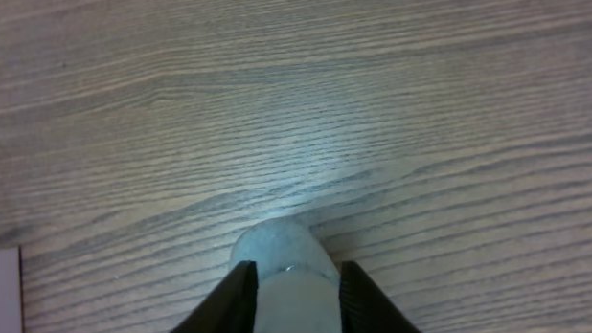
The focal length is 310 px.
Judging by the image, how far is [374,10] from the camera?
24.8 centimetres

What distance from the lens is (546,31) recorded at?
23.7cm

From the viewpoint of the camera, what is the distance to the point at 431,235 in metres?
0.218

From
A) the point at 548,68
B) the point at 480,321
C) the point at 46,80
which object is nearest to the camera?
the point at 480,321

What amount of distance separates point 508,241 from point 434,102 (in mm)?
110

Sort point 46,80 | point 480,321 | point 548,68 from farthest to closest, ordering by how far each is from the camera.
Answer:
point 46,80 > point 548,68 > point 480,321

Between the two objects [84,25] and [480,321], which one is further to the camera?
[84,25]

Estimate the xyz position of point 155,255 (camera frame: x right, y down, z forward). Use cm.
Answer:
(-10.3, 6.6, 22.7)

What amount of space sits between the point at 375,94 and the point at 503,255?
0.145 m

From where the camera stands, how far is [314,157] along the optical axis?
232 mm

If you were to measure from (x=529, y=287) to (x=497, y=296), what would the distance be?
2.2cm

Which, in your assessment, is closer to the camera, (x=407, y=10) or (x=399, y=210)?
(x=399, y=210)

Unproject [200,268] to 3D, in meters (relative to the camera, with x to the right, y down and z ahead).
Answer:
(-0.069, 0.074, 0.224)

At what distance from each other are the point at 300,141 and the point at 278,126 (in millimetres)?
20

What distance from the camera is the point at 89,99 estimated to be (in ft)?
0.821

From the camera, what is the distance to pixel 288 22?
0.250 m

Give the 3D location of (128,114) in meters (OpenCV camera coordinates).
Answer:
(-0.134, -0.042, 0.246)

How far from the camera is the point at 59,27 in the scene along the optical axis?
0.263 metres

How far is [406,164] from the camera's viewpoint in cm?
22.7

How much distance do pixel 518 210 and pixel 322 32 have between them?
0.196m

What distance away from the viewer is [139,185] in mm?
236

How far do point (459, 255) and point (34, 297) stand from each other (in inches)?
12.19
